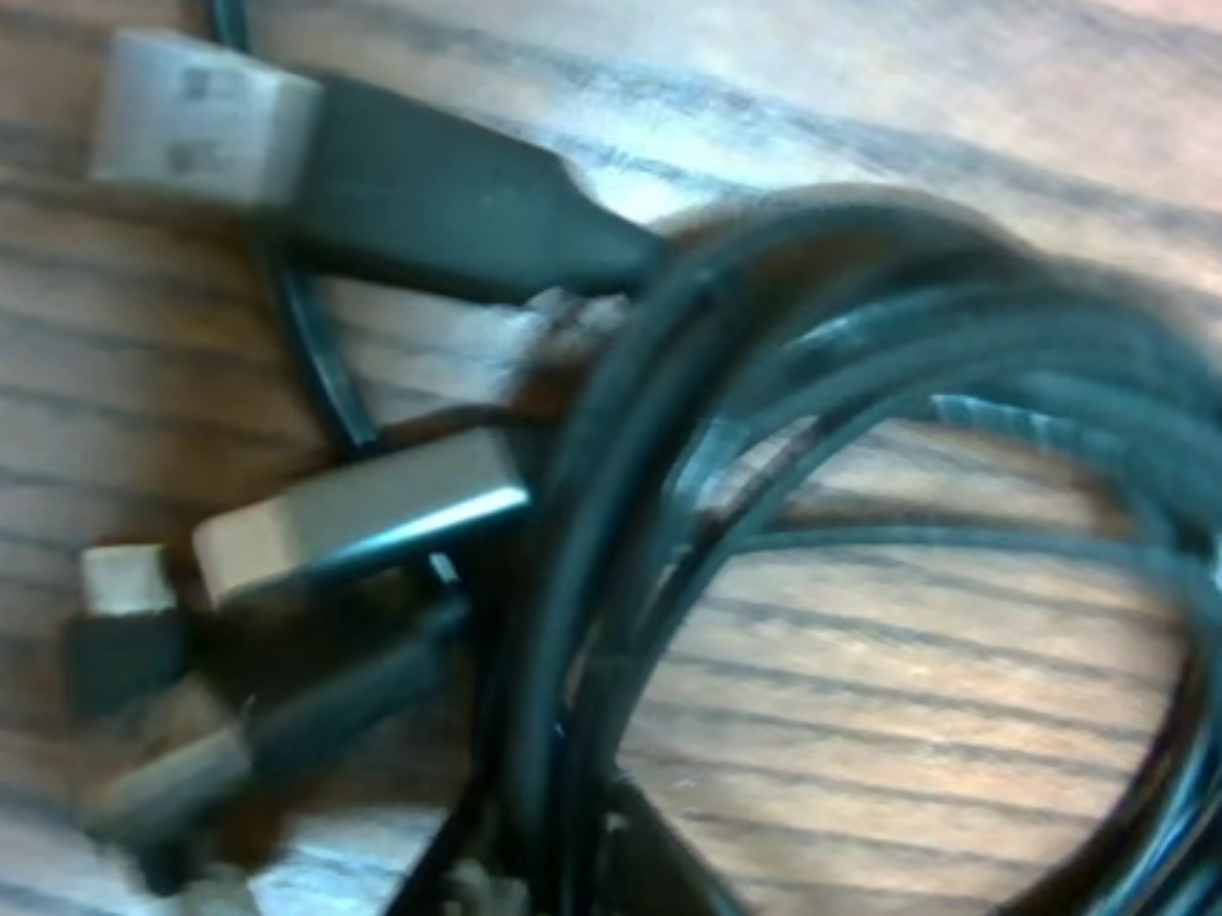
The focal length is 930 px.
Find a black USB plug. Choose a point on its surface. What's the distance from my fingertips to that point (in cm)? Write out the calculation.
Where the fingertips would meet: pixel (559, 830), depth ≈ 9.5 cm
Black USB plug: pixel (404, 196), depth ≈ 8.2 cm
Forward = object depth − fingertip depth = 8.2 − 9.5 = -1.3 cm
Right of the fingertips ≈ -1.4 cm
Down from the fingertips ≈ -6.1 cm
Distance = √(forward² + right² + down²) = √((-1.3)² + (-1.4)² + (-6.1)²) = 6.4 cm
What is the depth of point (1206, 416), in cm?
10.8
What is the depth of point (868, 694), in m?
0.112
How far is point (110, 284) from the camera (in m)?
0.086
